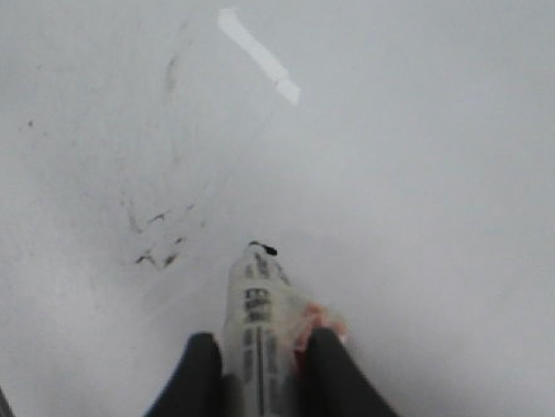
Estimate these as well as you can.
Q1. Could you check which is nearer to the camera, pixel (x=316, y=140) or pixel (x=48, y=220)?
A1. pixel (x=316, y=140)

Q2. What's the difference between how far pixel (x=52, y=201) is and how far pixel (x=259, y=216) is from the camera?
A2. approx. 42mm

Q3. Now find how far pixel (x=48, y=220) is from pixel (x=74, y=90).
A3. approx. 52mm

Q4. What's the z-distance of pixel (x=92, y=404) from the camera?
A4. approx. 231mm

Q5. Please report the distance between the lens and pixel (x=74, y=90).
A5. approx. 244mm

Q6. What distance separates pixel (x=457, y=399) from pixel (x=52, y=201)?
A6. approx. 166mm

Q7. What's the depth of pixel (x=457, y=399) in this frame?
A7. approx. 173mm

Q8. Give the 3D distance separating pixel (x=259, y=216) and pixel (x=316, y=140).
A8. approx. 31mm

